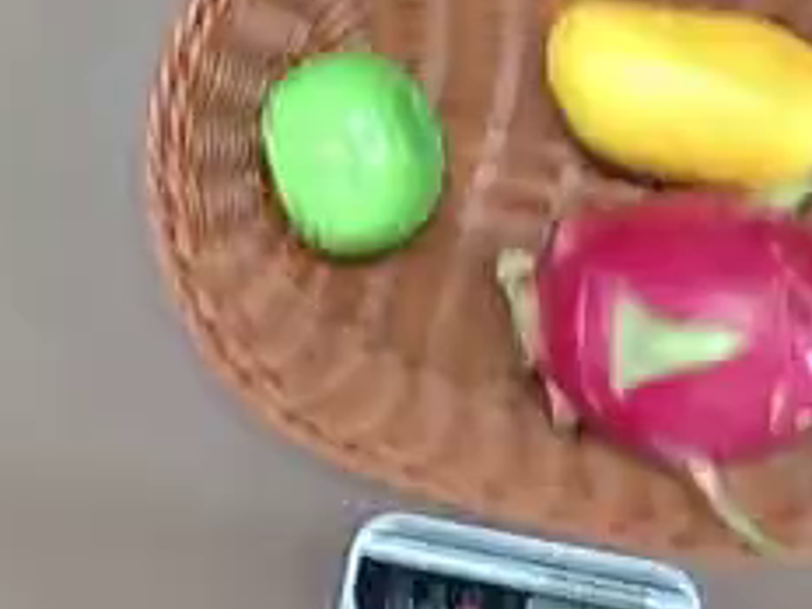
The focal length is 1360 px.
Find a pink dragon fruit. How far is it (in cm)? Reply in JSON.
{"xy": [694, 323], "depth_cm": 44.4}
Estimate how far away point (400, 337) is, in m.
0.563
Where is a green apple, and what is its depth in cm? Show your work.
Pixel: (351, 131)
Edges: (325, 58), (389, 251)
Size in pixels = √((389 − 325)² + (251 − 58)²) = 203 px
Actual size ≈ 7.3 cm
Depth = focal length × actual size ÷ size in pixels = 1360 × 7.3 ÷ 203 = 48.9 cm
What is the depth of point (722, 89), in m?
0.488
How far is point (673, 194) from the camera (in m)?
0.535
